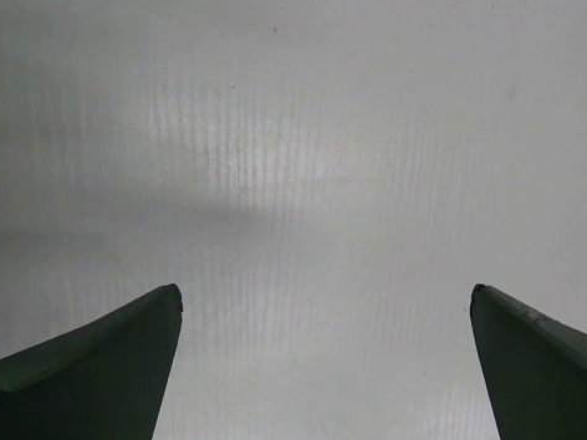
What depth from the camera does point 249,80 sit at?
21.0cm

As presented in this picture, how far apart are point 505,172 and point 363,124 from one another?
0.320 ft

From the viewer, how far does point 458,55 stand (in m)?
0.248

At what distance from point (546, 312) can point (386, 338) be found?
12.6 cm

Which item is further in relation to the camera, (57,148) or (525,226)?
(525,226)

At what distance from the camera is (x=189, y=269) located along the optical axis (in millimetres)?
212

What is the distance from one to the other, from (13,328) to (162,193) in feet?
0.247

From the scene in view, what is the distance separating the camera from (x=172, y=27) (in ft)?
0.641

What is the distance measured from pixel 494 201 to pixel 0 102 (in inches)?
9.37

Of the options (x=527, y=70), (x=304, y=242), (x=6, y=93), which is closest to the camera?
(x=6, y=93)

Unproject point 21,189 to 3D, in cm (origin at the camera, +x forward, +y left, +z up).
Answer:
(18.4, 9.9, 1.1)

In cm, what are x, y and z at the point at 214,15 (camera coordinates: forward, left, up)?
(20.1, 3.2, 8.1)

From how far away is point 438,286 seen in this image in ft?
0.879

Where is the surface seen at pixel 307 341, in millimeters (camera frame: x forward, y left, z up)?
(241, -7, -61)

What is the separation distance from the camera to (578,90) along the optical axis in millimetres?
284

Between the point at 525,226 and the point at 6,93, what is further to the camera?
the point at 525,226

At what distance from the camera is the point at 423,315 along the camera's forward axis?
0.878 ft

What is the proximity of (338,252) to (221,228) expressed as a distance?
60 mm

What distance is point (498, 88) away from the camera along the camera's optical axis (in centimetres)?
26.1

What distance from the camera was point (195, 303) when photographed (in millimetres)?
215

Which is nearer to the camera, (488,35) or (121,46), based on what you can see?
(121,46)

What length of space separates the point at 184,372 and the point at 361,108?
14.5 cm

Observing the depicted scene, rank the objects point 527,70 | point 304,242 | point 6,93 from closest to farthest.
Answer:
point 6,93 < point 304,242 < point 527,70
